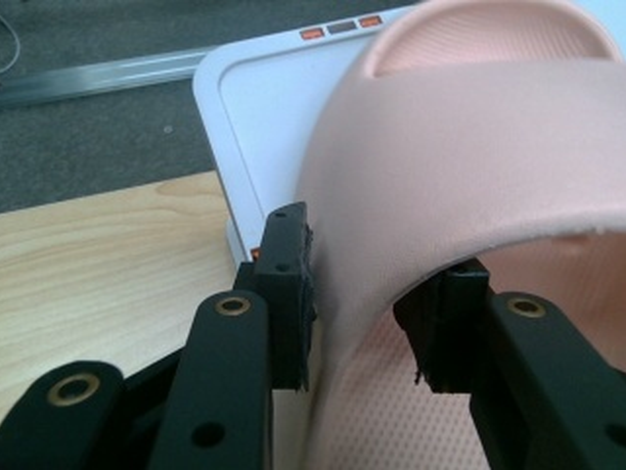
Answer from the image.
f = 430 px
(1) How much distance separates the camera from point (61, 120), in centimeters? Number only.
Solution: 104.5
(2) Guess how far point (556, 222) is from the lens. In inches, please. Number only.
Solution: 3.0
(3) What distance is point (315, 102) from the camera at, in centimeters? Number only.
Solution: 16.9
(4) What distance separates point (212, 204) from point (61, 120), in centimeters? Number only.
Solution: 94.1
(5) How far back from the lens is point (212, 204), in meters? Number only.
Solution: 0.327
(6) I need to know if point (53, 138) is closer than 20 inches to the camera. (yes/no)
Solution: No.
